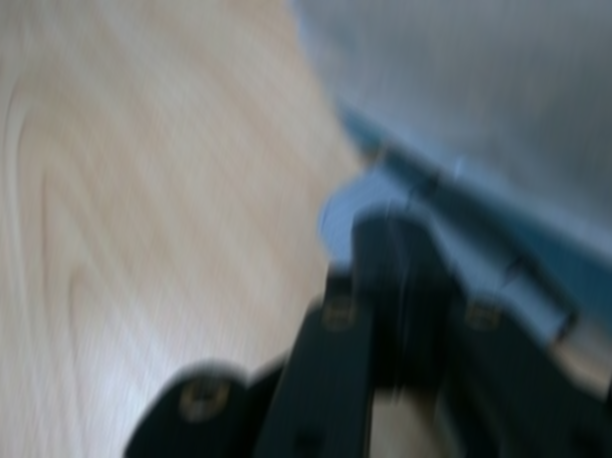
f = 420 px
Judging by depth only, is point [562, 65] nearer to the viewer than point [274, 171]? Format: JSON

{"result": true}

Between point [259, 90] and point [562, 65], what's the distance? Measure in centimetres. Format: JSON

{"result_cm": 14.5}

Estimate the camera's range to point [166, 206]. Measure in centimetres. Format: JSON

{"result_cm": 14.9}

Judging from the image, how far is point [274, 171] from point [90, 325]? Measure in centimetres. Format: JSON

{"result_cm": 7.5}

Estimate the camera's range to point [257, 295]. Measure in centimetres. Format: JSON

{"result_cm": 12.6}

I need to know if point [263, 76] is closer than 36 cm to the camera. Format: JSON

{"result": true}

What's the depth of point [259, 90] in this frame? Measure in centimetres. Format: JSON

{"result_cm": 18.0}

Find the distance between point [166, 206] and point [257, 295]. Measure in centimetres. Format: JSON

{"result_cm": 4.9}

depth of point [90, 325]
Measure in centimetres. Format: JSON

{"result_cm": 12.8}

